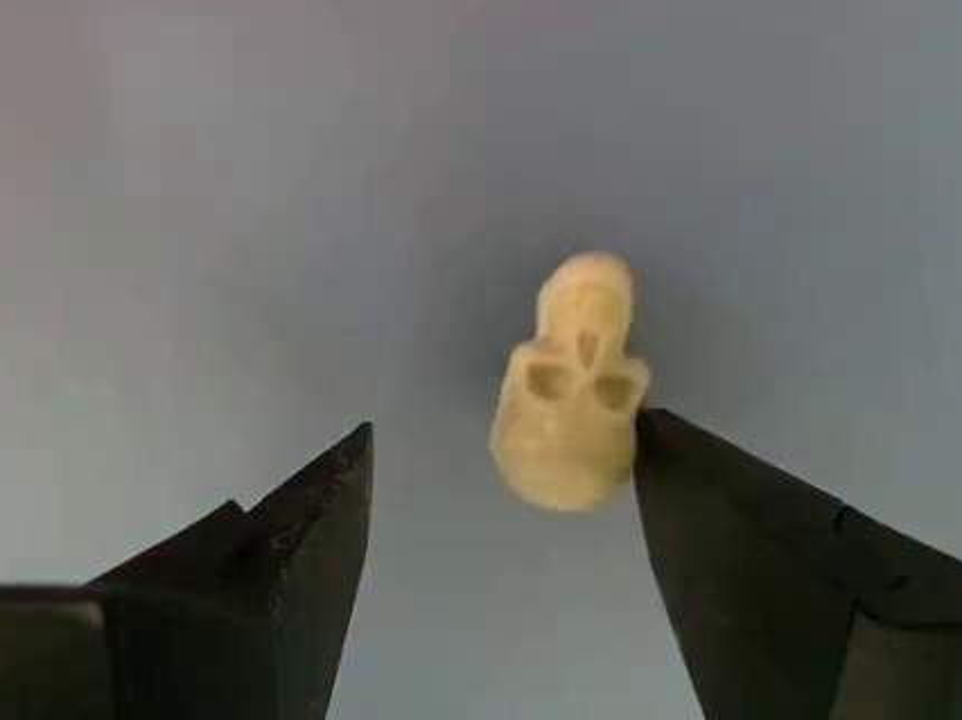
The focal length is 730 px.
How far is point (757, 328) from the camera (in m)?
0.109
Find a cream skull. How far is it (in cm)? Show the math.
Location: (561, 438)
Opposite edges: (549, 509), (599, 254)
Span in pixels = √((599 - 549)² + (509 - 254)²) = 260 px
True span ≈ 3.6 cm
Distance = focal length × true span / span in pixels = 730 × 3.6 / 260 = 10.1 cm
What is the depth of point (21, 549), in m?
0.141
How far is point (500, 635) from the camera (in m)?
0.138
